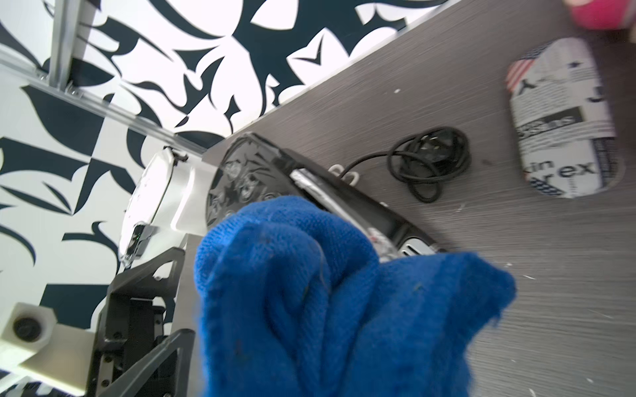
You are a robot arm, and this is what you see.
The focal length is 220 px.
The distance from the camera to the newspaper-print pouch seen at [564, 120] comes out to 21.0 cm.
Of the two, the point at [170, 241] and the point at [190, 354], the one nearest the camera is the point at [190, 354].
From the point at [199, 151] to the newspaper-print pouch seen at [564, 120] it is 93.4 cm.
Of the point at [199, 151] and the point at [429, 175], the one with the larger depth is the point at [199, 151].
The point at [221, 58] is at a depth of 51.1 cm.
